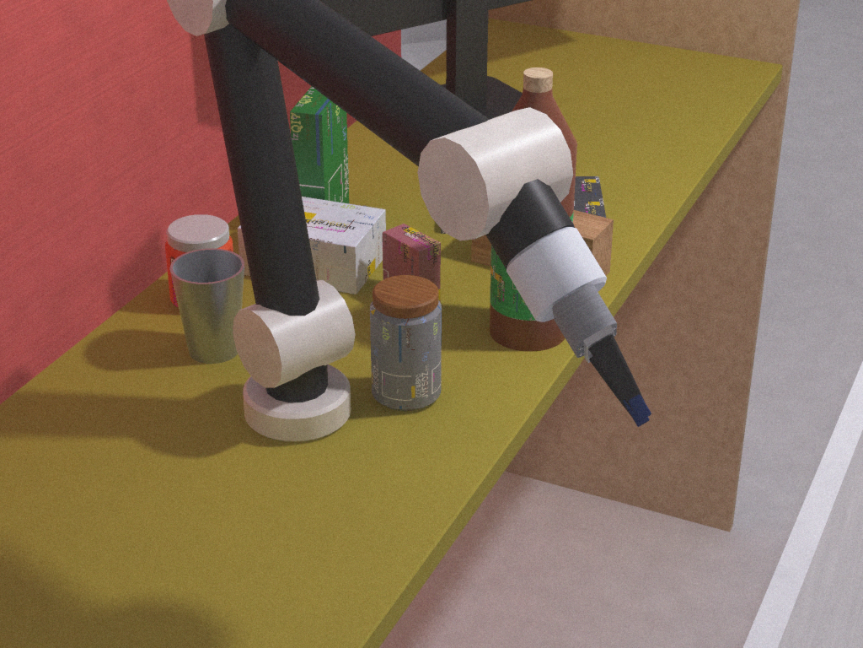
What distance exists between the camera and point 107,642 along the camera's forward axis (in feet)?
4.333

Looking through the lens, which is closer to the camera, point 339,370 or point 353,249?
point 339,370

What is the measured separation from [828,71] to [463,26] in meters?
3.039

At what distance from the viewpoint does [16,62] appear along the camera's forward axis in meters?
1.804

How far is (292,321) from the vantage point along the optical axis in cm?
152.4

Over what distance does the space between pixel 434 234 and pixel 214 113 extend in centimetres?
45.5

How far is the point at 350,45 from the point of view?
131.1cm

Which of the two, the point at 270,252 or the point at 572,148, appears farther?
the point at 572,148

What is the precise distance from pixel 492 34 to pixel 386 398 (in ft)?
3.699

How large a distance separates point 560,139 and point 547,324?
0.505 metres

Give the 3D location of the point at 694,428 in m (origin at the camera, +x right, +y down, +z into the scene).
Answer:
(0.486, 0.192, 2.865)

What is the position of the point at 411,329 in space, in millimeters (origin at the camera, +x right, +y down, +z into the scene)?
(-20, 6, 1566)

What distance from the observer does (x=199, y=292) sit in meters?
1.643

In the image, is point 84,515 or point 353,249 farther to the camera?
point 353,249

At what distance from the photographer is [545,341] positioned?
5.649 ft

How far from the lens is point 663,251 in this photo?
8.919ft

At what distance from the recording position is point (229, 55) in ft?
4.706
